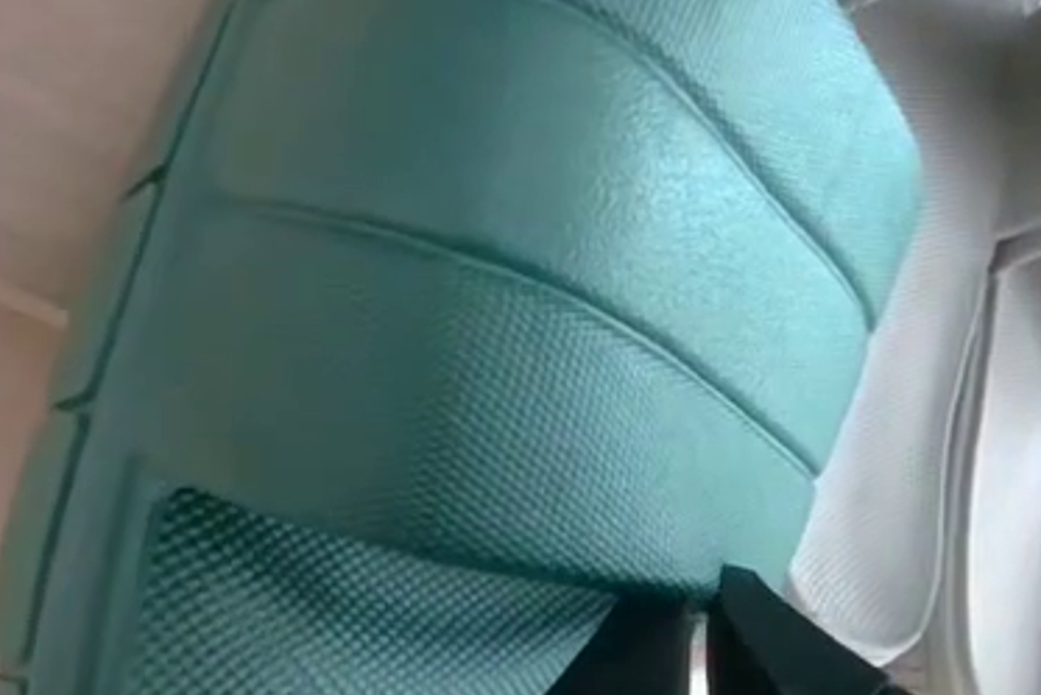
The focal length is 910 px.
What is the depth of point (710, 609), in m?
0.098
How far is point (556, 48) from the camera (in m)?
0.098
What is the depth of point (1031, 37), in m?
0.199
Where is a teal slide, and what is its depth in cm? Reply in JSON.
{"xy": [481, 305], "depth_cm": 9.6}
